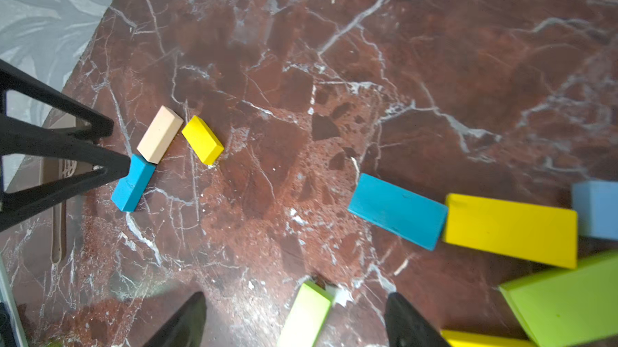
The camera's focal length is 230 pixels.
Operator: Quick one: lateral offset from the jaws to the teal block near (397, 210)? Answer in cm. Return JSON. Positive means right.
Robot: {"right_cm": 7.1}
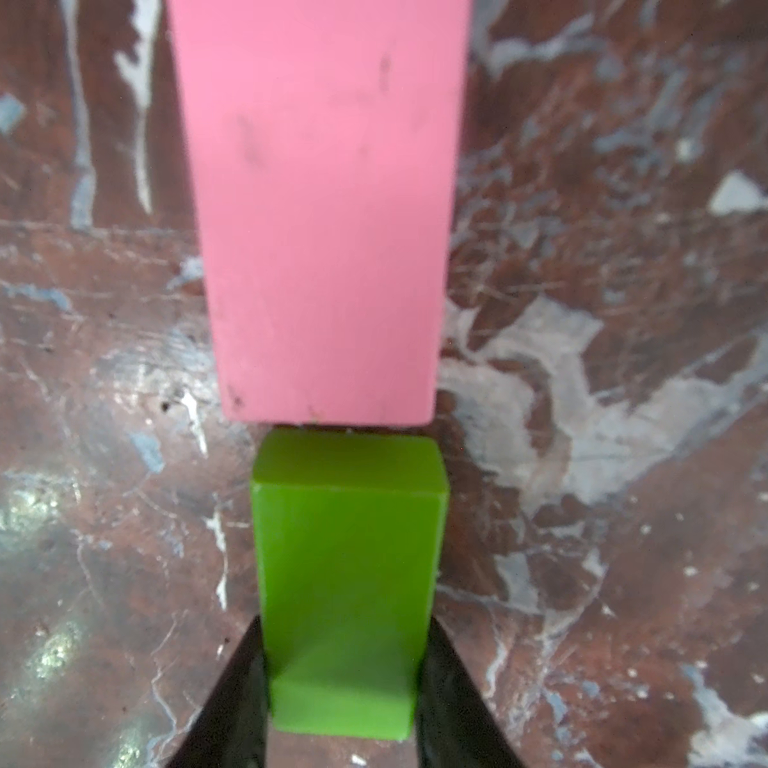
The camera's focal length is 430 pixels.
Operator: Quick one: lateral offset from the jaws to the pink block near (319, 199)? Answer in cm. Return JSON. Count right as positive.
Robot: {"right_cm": -0.3}
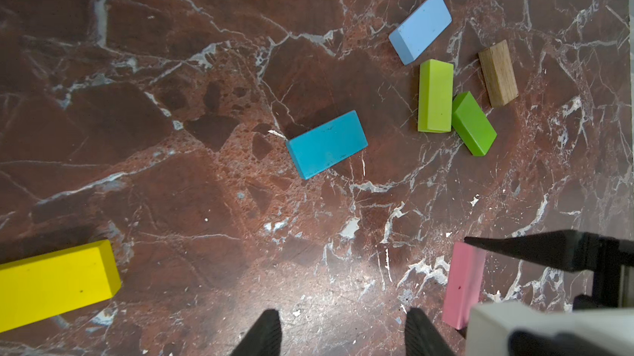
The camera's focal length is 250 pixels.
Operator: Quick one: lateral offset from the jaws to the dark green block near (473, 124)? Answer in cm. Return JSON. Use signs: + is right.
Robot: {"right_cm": 13.5}
